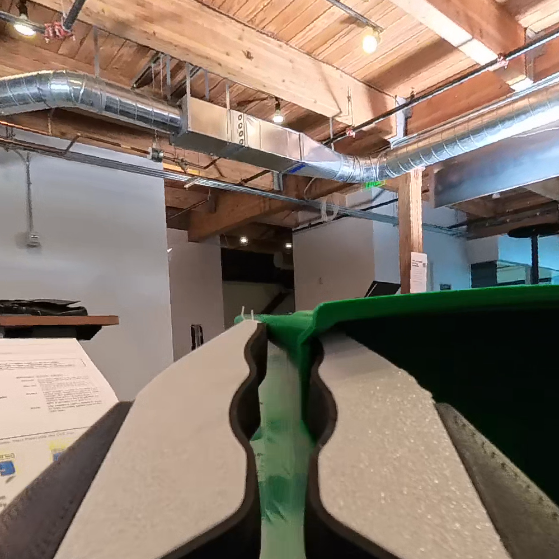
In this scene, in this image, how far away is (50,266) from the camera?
173.38 inches

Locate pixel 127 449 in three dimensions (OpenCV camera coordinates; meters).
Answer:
(-0.028, 0.032, 0.079)

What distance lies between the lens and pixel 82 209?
471.3cm

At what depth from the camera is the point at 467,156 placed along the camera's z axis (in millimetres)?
4892

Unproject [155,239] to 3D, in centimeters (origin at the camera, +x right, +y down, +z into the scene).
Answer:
(-137.4, -36.8, 516.2)

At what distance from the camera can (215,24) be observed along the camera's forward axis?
11.899ft

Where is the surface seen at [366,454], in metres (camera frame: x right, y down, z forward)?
(0.016, 0.032, 0.077)

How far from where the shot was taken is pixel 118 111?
3.414 meters

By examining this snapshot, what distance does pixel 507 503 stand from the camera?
6.7 cm

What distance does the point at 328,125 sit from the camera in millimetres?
5091

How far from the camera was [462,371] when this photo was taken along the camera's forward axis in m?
0.215

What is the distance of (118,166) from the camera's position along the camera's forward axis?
4829 mm
